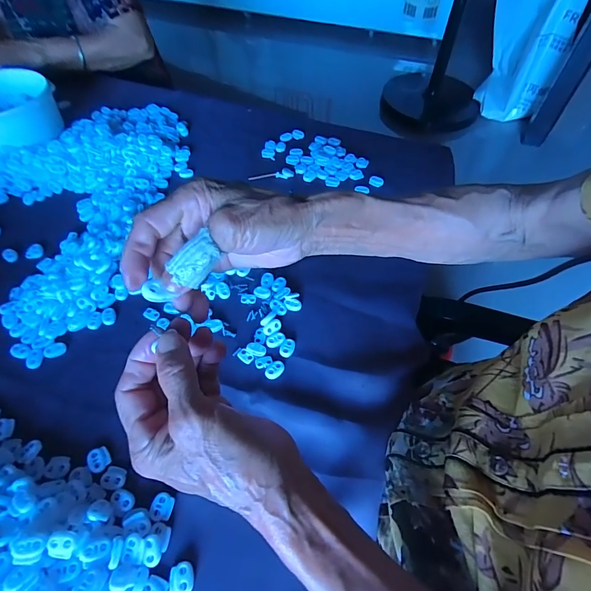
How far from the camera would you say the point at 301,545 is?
0.644ft

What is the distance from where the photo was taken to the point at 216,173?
1.933 ft

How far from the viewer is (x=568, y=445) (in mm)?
222

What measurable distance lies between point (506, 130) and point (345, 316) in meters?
1.552

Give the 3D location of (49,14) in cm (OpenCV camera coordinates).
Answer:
(-46.7, -53.3, 69.9)

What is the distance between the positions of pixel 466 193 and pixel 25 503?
0.450m

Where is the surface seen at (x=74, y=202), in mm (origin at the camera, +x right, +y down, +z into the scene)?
(-326, -137, 546)

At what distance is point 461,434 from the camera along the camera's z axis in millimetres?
292

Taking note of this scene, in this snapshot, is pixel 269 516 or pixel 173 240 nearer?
pixel 269 516

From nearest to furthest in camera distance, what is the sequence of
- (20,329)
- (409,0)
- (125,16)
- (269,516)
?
(269,516), (20,329), (125,16), (409,0)

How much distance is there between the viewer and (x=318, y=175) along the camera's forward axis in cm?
58.5

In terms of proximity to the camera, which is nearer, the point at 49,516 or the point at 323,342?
the point at 49,516

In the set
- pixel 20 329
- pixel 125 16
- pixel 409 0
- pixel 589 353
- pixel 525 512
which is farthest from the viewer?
pixel 409 0

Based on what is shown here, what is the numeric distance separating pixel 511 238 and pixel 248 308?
284 millimetres

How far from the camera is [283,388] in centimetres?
39.1

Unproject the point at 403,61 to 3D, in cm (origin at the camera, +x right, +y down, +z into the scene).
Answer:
(56.9, -123.1, 193.7)

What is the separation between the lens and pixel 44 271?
457 mm

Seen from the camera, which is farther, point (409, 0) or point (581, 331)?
point (409, 0)

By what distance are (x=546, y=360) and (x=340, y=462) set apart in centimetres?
19.5

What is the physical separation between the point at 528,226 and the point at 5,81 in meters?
0.787

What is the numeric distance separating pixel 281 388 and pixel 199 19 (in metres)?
2.294

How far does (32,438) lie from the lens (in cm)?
36.0

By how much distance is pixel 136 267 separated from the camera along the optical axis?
0.219 meters
